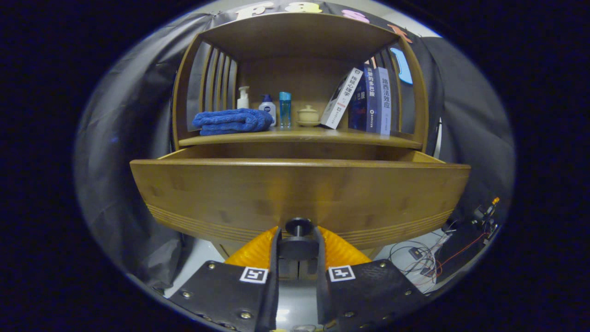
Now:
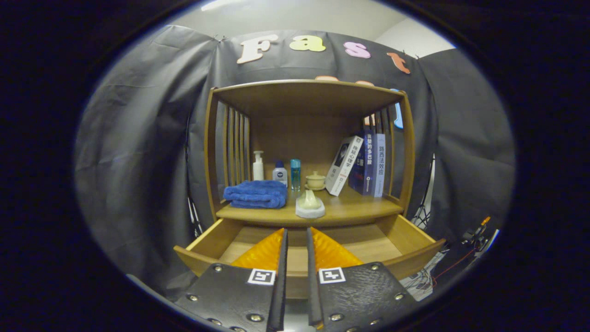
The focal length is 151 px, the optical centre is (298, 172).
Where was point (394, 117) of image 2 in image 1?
[397, 70]
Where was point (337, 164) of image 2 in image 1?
[334, 97]
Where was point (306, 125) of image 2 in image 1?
[299, 65]
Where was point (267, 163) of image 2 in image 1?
[254, 102]
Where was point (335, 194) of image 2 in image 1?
[332, 127]
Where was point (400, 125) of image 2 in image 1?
[407, 80]
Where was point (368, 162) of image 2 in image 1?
[371, 94]
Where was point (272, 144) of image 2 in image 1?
[262, 85]
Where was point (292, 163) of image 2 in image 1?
[281, 96]
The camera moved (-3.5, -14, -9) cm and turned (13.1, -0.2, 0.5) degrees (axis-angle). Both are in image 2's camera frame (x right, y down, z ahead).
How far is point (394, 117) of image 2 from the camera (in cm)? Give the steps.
In image 1: (397, 70)
Lens distortion: too large to triangulate
Depth ≈ 69.3 cm
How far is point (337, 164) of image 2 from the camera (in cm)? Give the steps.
In image 1: (334, 97)
Lens distortion: too large to triangulate
Depth ≈ 58.0 cm
